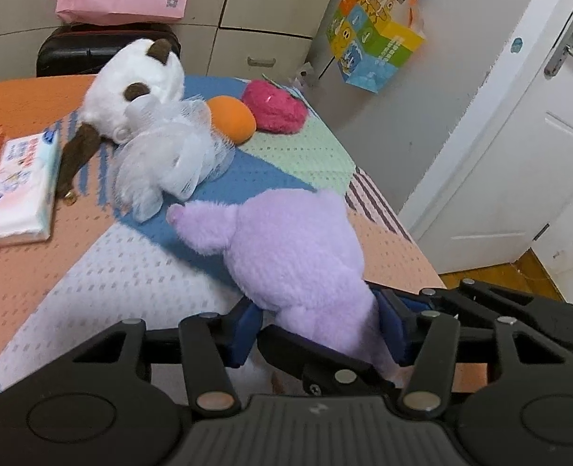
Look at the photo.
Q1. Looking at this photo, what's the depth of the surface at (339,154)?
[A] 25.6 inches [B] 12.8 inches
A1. [B]

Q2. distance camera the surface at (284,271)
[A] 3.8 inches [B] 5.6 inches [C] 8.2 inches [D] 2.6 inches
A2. [B]

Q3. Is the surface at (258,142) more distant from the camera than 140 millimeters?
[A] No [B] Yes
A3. [B]

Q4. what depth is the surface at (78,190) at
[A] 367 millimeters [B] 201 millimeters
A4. [B]

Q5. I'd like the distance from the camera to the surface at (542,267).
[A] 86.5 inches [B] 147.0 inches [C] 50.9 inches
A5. [C]

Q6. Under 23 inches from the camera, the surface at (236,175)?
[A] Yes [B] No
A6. [A]

